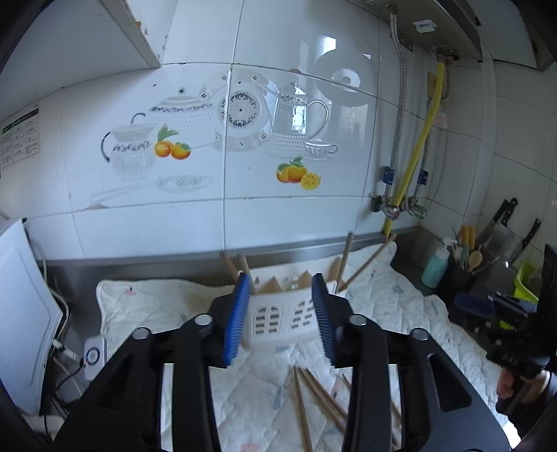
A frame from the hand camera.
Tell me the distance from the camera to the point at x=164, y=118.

0.288 m

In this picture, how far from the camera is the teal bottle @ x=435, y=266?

0.513 m

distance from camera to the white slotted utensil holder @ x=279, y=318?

0.315 m

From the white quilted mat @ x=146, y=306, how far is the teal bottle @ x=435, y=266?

0.764 m

